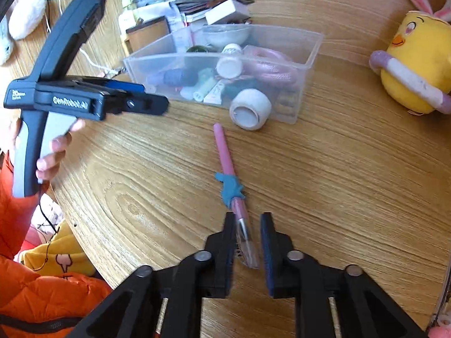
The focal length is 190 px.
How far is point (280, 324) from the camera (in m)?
0.095
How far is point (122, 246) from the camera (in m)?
0.132
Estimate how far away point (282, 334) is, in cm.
9.1
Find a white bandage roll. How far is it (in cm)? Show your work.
Pixel: (250, 108)
Opposite edges: (234, 98), (266, 119)
Size in the image = √((266 - 234)² + (119 - 98)²) = 38 px
Actual size ≈ 3.8 cm
Distance = focal length × actual size / size in the image = 190 × 3.8 / 38 = 19.0 cm
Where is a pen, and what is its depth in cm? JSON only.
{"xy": [246, 246], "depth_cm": 12.6}
